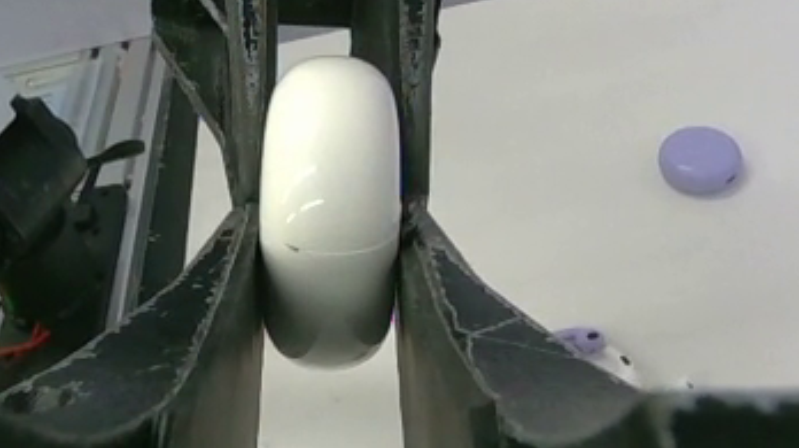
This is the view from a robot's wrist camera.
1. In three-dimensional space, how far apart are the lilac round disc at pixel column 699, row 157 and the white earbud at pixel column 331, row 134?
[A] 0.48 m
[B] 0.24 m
A
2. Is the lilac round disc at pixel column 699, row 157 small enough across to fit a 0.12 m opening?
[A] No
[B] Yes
B
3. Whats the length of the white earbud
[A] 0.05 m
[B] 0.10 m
A
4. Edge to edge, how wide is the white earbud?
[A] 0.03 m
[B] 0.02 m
B
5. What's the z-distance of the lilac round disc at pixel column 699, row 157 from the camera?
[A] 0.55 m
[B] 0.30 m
A
